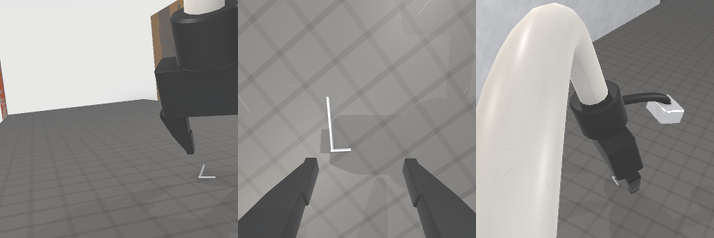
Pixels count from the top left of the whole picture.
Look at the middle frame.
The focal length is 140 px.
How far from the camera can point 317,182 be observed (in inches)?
6.09

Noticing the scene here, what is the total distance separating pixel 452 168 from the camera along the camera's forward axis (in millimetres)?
149

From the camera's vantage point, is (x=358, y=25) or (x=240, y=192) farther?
(x=240, y=192)

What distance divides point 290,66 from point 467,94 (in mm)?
176

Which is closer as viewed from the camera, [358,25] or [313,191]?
[358,25]

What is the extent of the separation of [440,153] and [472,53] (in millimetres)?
101

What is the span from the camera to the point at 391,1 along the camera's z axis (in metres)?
0.13

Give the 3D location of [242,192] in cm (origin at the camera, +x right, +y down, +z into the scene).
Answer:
(-12.8, 8.3, 15.8)

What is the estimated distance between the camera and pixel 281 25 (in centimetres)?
13.4

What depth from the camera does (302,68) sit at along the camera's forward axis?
139mm

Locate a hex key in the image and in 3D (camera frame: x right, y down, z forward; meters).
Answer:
(330, 130), at (-0.027, 0.011, 0.144)

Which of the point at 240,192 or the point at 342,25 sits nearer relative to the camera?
the point at 342,25

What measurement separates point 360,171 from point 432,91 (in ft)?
0.36

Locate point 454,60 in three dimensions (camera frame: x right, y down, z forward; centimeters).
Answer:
(9.3, -5.6, 13.5)

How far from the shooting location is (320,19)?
0.13 m

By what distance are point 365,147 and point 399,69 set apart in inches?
3.37

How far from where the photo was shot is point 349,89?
5.53 inches

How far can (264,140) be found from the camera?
14.9 cm
